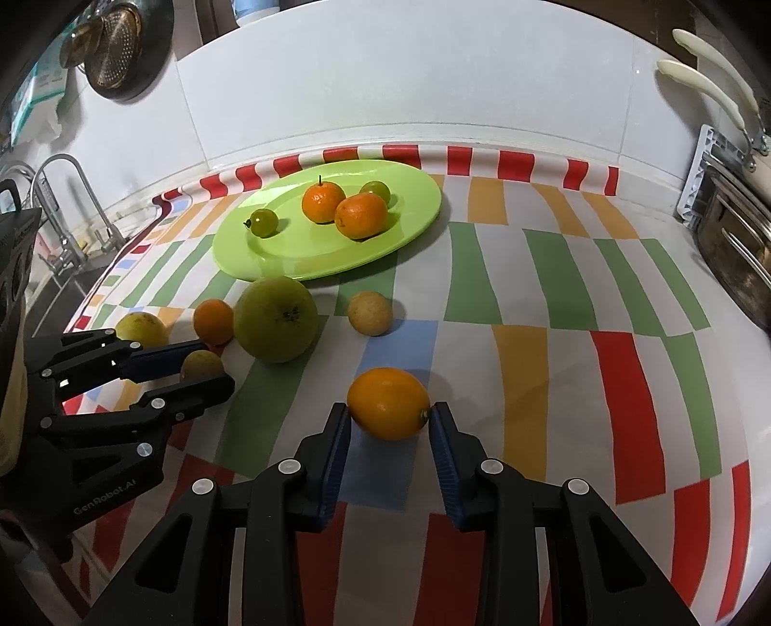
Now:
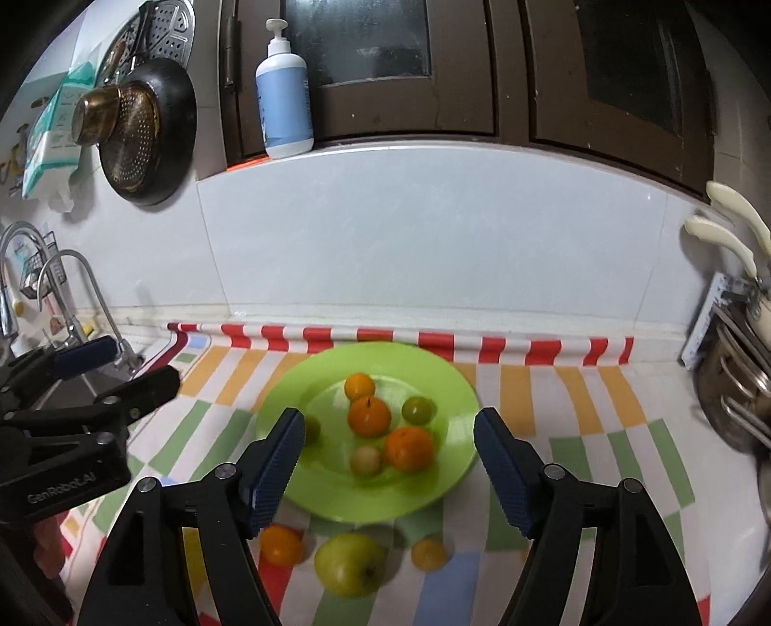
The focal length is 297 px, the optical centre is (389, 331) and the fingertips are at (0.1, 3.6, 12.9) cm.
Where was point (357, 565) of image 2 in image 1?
[274, 304]
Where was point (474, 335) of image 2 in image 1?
[439, 145]
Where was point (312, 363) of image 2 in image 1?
[279, 182]
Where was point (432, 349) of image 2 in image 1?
[397, 161]
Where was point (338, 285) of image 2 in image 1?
[305, 115]
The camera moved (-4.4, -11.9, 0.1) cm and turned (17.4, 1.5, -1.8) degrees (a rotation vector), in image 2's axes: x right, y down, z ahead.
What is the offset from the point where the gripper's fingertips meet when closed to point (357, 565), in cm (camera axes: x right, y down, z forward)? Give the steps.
In image 1: (274, 304)
Lens distortion: too large to triangulate
Depth: about 13.9 cm
Right of the camera: about -2.0 cm
Down from the camera: about 14.4 cm
From the fingertips = (right, down, depth) - fingertips = (-2.0, 14.4, 13.9) - (0.1, 3.6, 12.9) = (-2.1, 10.8, 1.0) cm
Would closing now pinch that exact spot? no
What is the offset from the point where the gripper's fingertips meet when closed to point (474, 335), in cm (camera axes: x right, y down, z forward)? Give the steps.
In image 1: (439, 145)
Lens distortion: too large to triangulate
Depth: about 33.4 cm
Right of the camera: about 9.8 cm
Down from the camera: about 0.6 cm
From the fingertips = (right, down, depth) - fingertips = (9.8, 0.6, 33.4) - (0.1, 3.6, 12.9) = (9.7, -3.0, 20.5) cm
Would closing now pinch that exact spot? no
